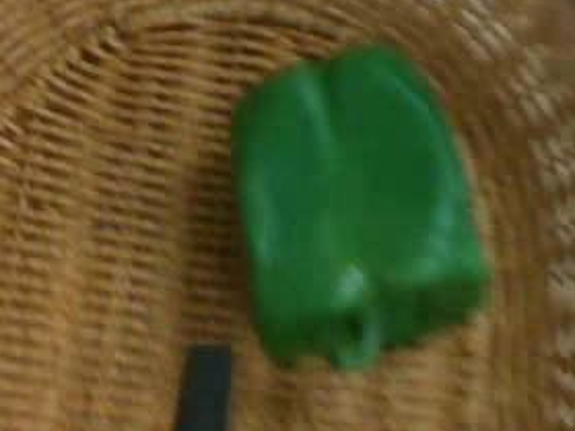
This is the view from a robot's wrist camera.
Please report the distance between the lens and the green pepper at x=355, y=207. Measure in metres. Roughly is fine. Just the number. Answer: 0.32
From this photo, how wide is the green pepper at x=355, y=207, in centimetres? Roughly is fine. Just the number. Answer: 6
